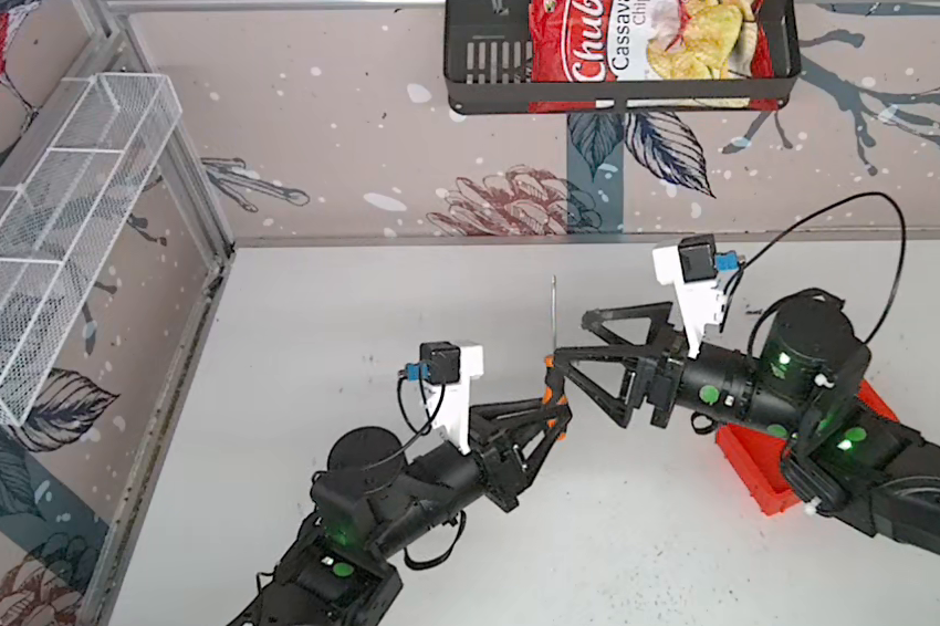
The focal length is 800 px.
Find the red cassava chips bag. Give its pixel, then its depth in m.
(632, 19), 0.888 m
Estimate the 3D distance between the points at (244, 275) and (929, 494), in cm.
101.4
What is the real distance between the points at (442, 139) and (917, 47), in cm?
64.6
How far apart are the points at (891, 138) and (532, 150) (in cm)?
51.4
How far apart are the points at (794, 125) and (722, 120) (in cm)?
10.5
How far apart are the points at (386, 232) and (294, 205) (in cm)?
14.3
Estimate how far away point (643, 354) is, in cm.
60.2
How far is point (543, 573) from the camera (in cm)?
90.3
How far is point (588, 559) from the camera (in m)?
0.912
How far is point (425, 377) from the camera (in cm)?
65.7
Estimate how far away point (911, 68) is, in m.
1.069
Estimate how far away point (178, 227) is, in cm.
118.4
